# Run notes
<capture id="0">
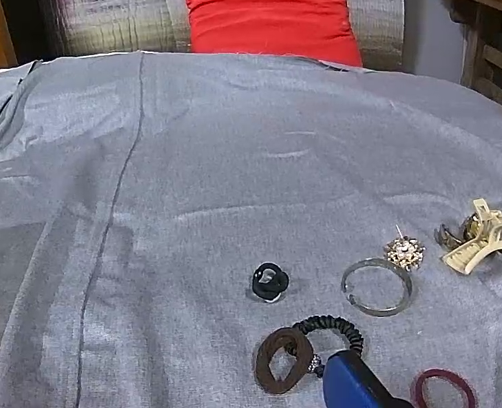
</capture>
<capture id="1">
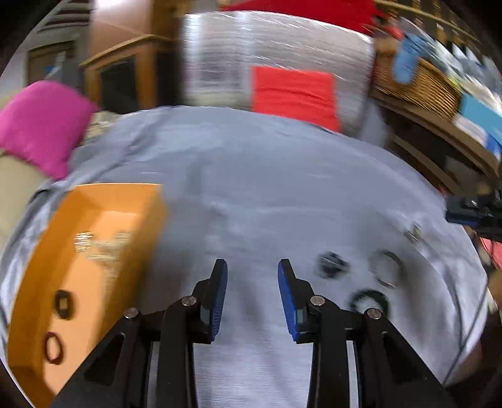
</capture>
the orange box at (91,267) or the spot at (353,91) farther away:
The spot at (353,91).
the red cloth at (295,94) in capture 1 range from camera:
716 millimetres.
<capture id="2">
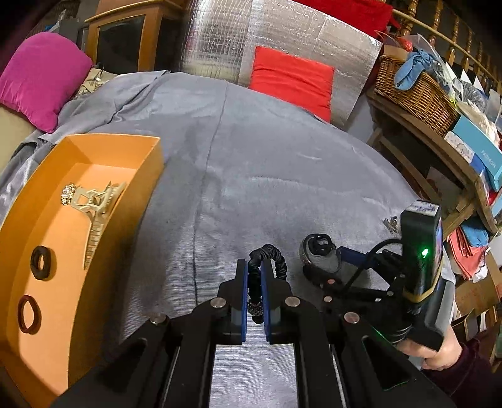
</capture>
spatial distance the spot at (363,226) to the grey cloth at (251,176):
211 millimetres.
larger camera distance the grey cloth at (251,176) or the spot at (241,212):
The grey cloth at (251,176).
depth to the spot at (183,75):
496 millimetres.
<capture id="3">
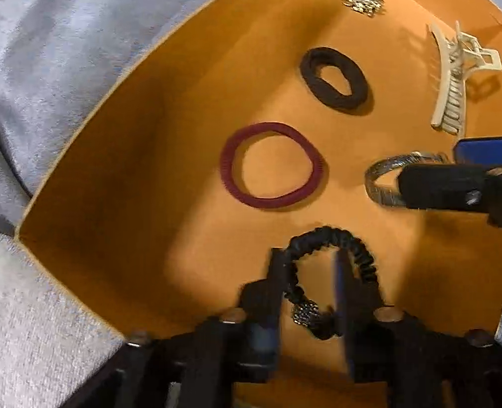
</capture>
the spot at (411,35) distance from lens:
213 millimetres.
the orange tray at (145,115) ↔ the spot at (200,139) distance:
34 millimetres.
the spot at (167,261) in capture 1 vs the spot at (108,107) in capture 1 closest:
The spot at (167,261) in capture 1.
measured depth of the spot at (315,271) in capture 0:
372 millimetres.
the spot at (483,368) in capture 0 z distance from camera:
280 millimetres.
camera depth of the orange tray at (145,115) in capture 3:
140 millimetres.
